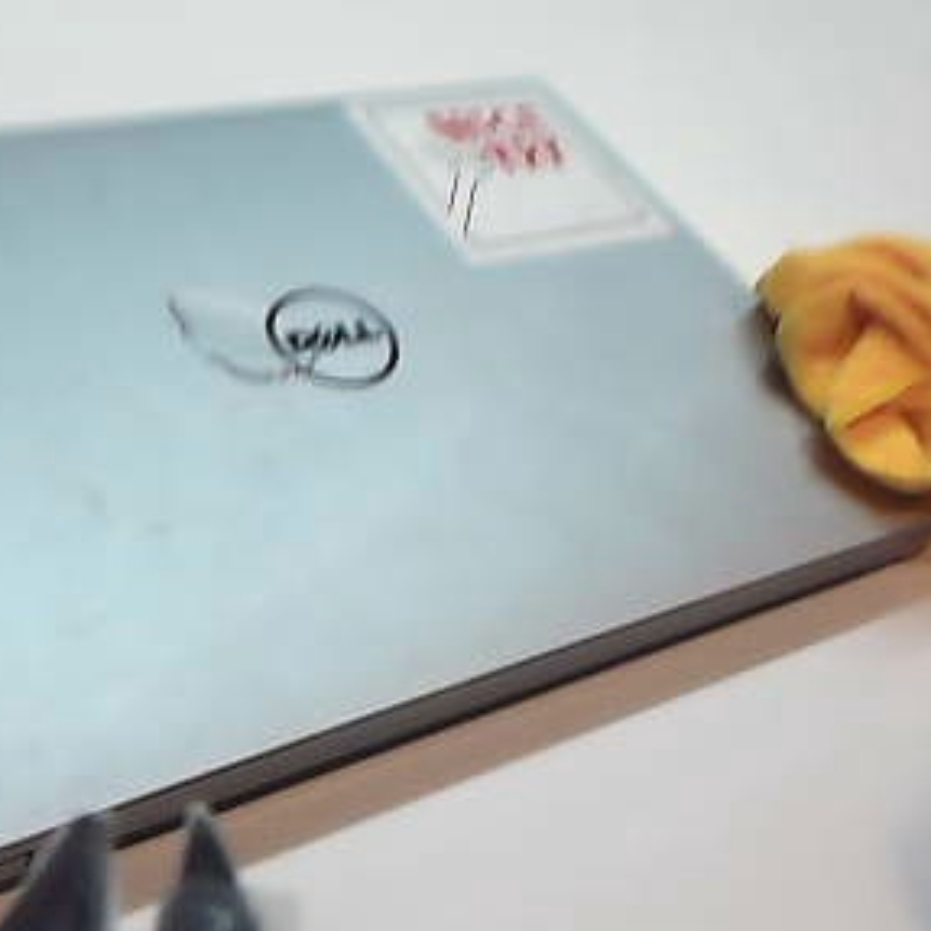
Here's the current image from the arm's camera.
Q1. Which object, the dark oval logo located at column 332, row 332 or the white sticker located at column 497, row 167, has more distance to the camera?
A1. the white sticker

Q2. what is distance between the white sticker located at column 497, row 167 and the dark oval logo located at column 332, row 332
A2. Roughly 12.2 centimeters.

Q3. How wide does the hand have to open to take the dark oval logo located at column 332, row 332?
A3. I'd put it at 3.9 centimeters.

